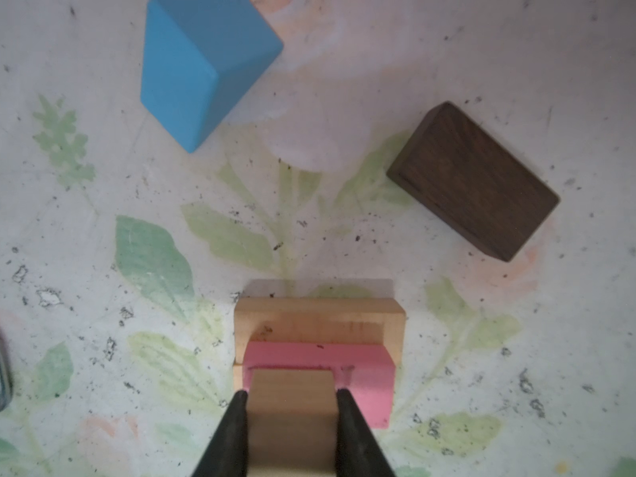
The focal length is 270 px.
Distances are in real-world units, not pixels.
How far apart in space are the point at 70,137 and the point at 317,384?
0.14 metres

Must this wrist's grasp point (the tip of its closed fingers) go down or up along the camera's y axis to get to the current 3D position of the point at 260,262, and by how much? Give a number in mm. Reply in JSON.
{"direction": "up", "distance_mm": 45}

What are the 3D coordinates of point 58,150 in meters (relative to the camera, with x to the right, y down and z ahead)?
(-0.111, -0.035, 0.106)

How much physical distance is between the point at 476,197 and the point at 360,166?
0.05 meters

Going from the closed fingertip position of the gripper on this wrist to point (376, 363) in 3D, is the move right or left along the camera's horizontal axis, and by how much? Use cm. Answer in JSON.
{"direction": "right", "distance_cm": 3.3}

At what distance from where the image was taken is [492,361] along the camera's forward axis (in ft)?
0.47

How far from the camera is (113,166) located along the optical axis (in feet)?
0.36

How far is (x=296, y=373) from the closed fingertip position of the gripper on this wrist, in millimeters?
10

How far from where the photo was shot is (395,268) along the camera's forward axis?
0.425 ft

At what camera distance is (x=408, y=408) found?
14.4cm

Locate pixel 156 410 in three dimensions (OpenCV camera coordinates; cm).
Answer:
(-8.7, 8.7, 13.2)

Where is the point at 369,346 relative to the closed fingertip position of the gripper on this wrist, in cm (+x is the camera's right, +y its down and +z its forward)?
(3.2, -1.1, 2.5)

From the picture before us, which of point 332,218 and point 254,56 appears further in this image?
point 332,218

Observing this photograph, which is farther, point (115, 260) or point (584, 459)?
point (584, 459)

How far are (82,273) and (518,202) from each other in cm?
19.0

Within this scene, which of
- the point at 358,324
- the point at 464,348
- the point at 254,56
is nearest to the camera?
the point at 254,56

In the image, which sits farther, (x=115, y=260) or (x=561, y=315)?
(x=561, y=315)

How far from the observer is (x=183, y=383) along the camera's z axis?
130 mm

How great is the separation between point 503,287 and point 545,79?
8.3 centimetres

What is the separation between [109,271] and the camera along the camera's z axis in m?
0.12

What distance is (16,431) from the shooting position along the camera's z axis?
0.13 metres

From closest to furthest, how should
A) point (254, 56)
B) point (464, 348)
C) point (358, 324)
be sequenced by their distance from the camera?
point (254, 56), point (358, 324), point (464, 348)

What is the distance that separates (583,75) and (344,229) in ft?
0.36

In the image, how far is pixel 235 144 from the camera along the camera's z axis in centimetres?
11.3

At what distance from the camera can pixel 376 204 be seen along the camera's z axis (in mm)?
123

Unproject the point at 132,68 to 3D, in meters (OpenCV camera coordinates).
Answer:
(-0.075, -0.064, 0.104)

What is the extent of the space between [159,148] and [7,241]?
0.276ft
